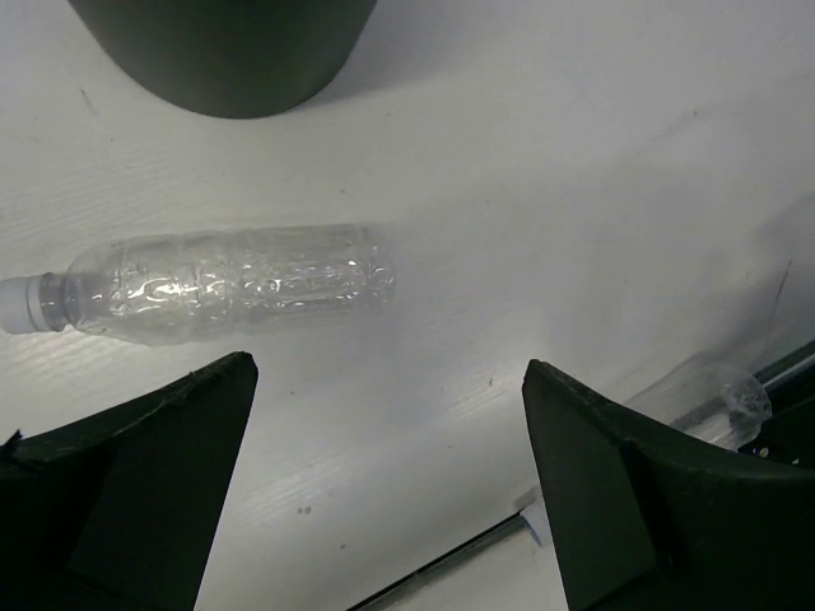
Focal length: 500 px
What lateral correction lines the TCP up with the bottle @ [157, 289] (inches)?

Left by 5.4 in

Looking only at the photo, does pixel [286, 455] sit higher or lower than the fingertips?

Lower

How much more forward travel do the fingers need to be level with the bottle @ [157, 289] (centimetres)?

10.6 cm

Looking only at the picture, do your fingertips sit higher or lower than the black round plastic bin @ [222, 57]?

Lower

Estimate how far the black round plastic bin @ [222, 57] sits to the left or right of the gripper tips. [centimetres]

Left by 8.0 cm

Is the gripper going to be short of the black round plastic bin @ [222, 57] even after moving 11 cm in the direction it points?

Yes

